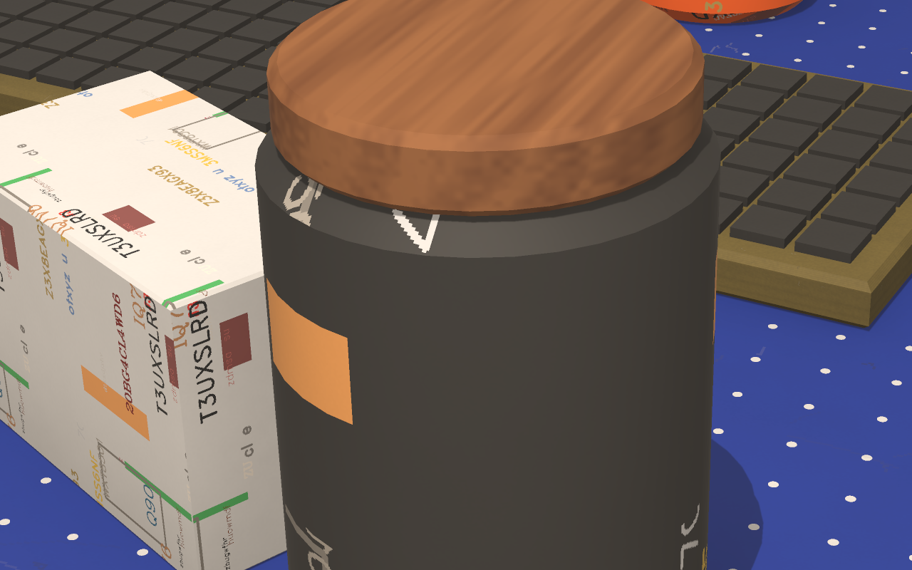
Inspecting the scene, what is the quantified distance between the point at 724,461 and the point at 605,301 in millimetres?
153

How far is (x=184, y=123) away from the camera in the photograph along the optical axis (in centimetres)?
50.9

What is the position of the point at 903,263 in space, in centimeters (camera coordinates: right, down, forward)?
(12.2, -0.6, 56.9)

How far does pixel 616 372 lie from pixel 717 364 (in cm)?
17.9

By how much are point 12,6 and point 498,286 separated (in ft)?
1.422

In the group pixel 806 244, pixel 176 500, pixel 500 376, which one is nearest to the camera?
pixel 500 376

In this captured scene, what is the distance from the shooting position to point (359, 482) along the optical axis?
38.1 centimetres

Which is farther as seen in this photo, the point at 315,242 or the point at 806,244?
the point at 806,244

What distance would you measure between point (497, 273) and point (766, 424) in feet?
0.598

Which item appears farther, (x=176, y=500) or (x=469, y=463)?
(x=176, y=500)

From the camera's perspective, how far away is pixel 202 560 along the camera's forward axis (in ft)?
1.505

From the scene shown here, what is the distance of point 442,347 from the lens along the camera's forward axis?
14.14 inches

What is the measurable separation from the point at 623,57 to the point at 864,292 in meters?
0.197

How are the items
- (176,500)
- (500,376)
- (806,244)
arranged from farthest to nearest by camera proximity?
(806,244), (176,500), (500,376)

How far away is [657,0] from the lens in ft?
2.464

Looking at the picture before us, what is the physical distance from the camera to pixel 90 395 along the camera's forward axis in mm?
475

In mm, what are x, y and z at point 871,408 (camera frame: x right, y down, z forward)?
(104, 31, 521)

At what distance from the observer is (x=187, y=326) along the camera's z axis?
0.432 m

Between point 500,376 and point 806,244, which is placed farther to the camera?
point 806,244

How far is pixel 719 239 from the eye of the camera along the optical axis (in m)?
0.574

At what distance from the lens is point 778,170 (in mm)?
607

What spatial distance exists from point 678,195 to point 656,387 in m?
0.036

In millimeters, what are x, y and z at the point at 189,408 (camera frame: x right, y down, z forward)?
(-56, 26, 441)
